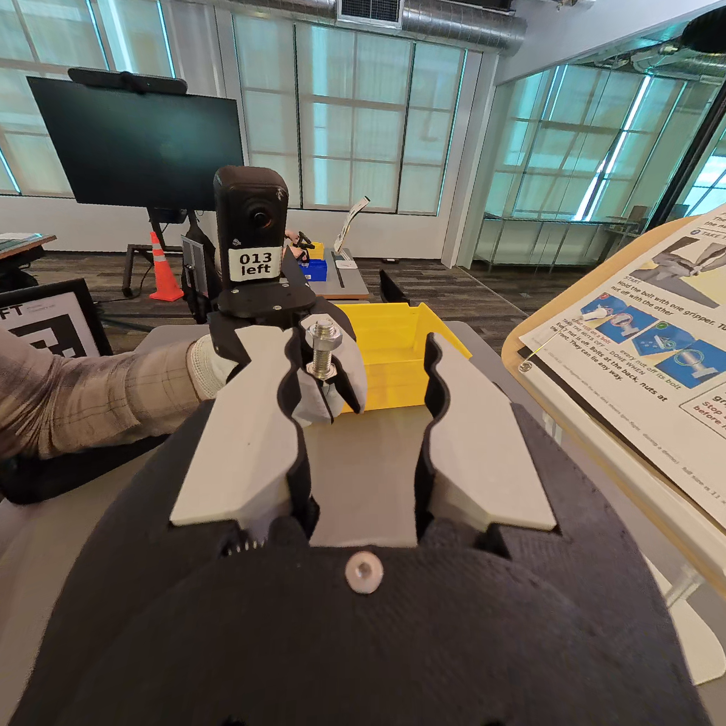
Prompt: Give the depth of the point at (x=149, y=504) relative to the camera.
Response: I'd say 2.5 inches.

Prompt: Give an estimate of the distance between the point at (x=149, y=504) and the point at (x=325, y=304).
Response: About 7.7 inches.

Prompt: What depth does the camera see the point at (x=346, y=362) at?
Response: About 7.1 inches.

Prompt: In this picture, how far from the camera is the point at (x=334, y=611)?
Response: The camera is 1.8 inches from the point at (x=334, y=611).

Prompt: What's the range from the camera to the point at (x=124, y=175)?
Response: Approximately 118.5 inches.

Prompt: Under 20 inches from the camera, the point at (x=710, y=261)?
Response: yes

